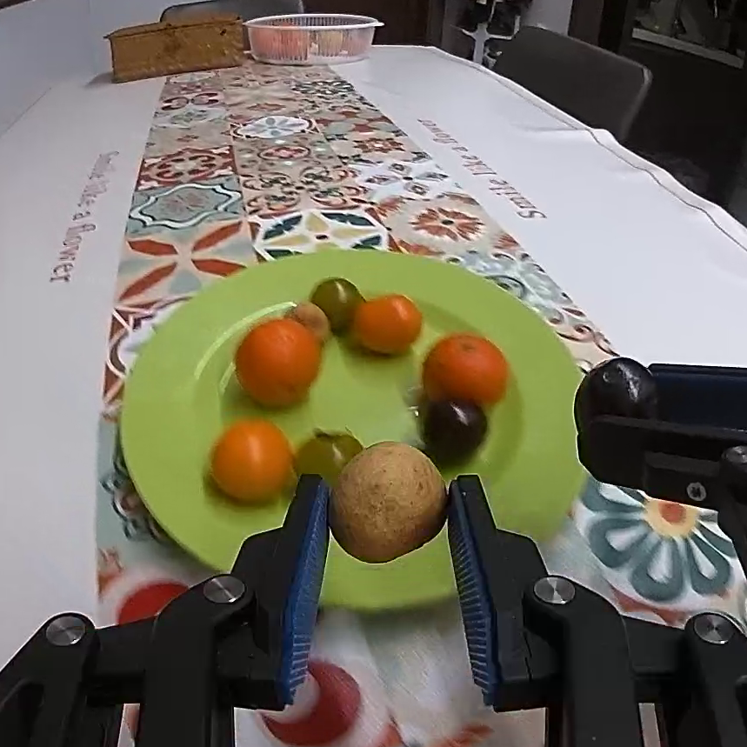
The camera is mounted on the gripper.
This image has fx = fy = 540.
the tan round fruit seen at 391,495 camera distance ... 110 millimeters.
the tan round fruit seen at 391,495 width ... 27 millimeters.
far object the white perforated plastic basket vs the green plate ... The white perforated plastic basket.
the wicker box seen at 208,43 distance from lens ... 817 millimeters.
